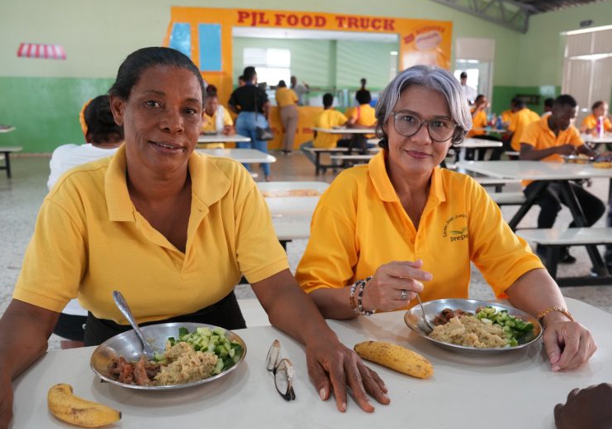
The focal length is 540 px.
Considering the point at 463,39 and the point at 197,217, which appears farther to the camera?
the point at 463,39

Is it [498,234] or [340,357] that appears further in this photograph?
[498,234]

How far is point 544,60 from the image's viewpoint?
42.1 ft

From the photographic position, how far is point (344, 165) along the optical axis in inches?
362

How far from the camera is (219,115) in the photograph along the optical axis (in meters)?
6.88

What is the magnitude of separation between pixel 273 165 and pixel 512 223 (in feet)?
20.7

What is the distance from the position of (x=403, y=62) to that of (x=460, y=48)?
1622mm

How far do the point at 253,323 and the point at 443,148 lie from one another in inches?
40.2

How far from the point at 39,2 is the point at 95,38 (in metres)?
1.12

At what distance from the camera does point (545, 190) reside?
4.47 meters

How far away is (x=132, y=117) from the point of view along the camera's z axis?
133 cm

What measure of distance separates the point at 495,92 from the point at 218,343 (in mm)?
13880

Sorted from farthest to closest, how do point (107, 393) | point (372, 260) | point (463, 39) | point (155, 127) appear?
point (463, 39), point (372, 260), point (155, 127), point (107, 393)

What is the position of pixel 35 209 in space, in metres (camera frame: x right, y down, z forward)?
(-3.05, -0.05, 6.06)

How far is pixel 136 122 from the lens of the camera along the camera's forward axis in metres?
1.32

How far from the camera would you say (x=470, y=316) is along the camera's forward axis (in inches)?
51.5

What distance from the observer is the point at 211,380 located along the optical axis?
1029 mm

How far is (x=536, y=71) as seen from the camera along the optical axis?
13.1 meters

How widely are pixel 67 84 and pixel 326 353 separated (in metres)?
11.1

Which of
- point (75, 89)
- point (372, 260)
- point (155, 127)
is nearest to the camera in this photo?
point (155, 127)

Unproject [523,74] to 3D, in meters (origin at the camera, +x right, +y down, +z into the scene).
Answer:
(5.45, -3.52, 13.48)

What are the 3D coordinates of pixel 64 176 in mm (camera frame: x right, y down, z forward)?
(-609, -96, 1353)
